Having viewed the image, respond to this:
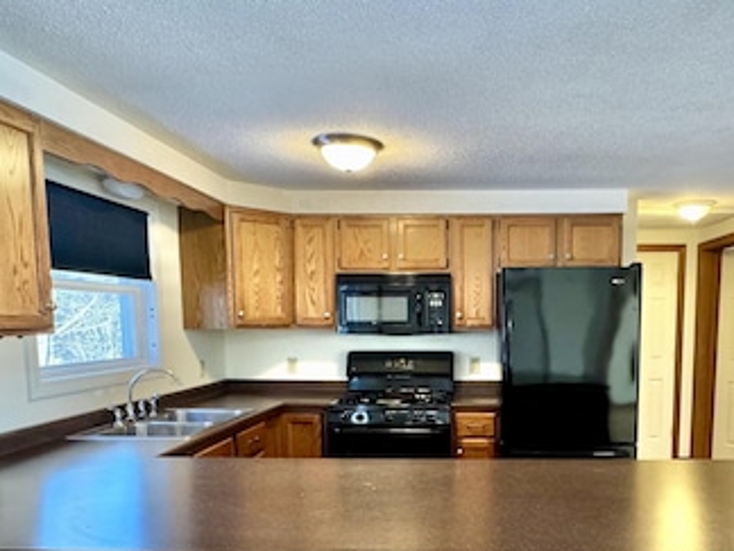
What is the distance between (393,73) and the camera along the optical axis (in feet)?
7.17

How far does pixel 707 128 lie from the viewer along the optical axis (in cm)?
256

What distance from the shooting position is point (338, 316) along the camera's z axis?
3.99 m

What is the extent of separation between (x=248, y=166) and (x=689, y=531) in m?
2.94

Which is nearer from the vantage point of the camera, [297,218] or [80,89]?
[80,89]

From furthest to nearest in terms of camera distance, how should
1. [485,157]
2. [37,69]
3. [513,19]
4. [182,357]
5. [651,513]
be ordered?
1. [182,357]
2. [485,157]
3. [37,69]
4. [513,19]
5. [651,513]

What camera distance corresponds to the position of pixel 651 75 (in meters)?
2.07

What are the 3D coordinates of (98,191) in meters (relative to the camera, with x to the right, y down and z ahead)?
(-1.25, -0.36, 3.28)

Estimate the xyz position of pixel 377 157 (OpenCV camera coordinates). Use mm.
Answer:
(83, -568, 3220)

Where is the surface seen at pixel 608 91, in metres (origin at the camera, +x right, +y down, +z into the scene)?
(0.89, -0.66, 2.23)

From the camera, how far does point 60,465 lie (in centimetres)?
227

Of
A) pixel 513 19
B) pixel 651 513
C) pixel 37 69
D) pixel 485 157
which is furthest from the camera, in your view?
pixel 485 157

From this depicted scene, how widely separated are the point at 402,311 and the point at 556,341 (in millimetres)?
1049

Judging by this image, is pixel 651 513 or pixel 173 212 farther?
pixel 173 212

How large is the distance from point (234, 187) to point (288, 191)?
0.37 metres

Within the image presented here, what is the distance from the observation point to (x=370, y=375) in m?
4.20

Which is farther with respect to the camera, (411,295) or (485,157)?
(411,295)

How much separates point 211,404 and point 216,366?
444 mm

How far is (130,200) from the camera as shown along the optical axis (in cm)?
353

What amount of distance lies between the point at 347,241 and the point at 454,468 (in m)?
2.37

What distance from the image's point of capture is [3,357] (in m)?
2.55

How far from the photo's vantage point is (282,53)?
81.9 inches

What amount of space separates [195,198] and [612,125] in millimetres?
2196
